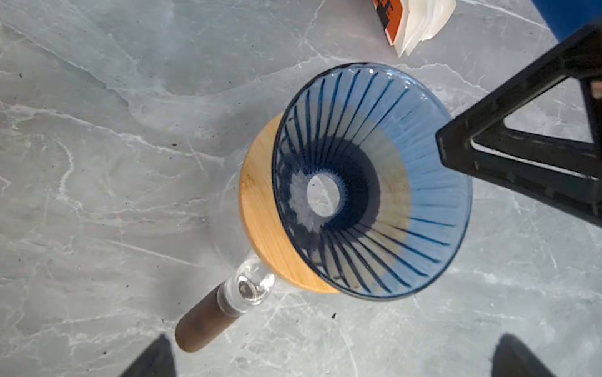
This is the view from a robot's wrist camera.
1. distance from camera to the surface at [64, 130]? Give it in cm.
Somewhere near 32.3 centimetres.
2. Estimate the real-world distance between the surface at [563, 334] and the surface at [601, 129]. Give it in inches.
That's roughly 13.7 inches.
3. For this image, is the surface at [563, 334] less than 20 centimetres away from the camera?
no
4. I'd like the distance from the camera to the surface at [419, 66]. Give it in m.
I'd say 0.419 metres.
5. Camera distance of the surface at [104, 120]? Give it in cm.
About 33.1 centimetres from the camera.
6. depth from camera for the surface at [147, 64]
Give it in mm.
Looks like 347 millimetres.
